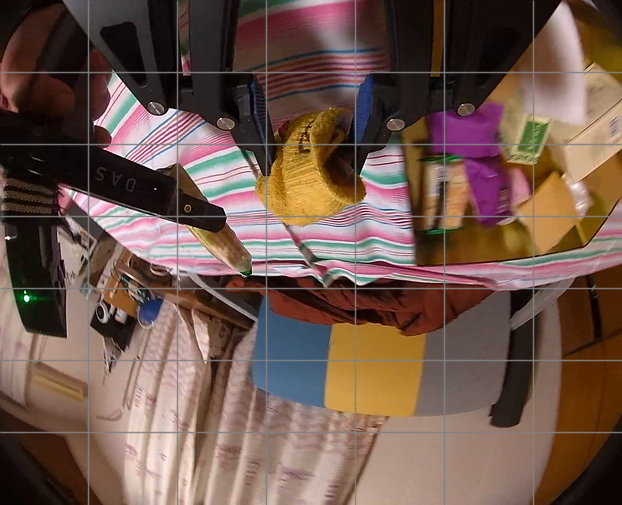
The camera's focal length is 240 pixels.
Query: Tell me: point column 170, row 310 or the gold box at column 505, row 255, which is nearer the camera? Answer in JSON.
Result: {"estimate": "gold box at column 505, row 255"}
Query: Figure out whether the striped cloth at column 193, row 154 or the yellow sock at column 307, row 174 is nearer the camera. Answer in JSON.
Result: {"estimate": "yellow sock"}
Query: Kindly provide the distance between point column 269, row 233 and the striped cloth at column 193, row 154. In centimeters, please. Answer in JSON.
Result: {"estimate_cm": 17.1}
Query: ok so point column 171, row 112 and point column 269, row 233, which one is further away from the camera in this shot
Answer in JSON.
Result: {"estimate": "point column 269, row 233"}
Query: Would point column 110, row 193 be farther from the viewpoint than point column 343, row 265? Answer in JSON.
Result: {"estimate": false}
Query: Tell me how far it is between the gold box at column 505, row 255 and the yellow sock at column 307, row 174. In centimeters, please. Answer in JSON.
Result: {"estimate_cm": 26.7}
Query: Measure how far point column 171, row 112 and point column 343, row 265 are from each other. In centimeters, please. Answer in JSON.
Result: {"estimate_cm": 33.9}
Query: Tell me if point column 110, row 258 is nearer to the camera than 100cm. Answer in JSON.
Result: {"estimate": false}
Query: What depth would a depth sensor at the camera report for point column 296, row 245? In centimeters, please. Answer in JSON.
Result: {"estimate_cm": 35.7}
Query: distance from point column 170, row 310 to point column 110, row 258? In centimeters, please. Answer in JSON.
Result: {"estimate_cm": 111.4}
